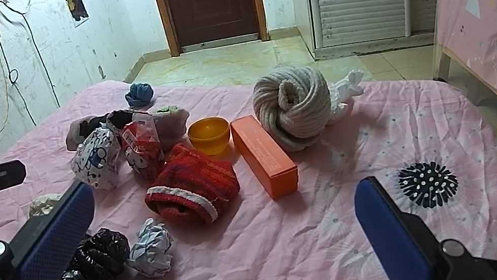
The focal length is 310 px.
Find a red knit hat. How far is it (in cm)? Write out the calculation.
Location: (194, 188)
Edges: (163, 170), (226, 208)
Size in the image = √((226 − 163)² + (208 − 170)²) = 74 px
True size ≈ 5.7 cm
Distance from the camera = focal length × true size ÷ size in the image = 310 × 5.7 ÷ 74 = 23.9 cm
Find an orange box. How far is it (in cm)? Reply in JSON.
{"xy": [271, 165], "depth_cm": 23.4}
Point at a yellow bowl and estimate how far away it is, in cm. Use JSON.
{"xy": [209, 135], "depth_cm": 31.4}
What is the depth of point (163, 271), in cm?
18.3
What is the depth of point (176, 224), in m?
0.23
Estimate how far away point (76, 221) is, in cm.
9.1
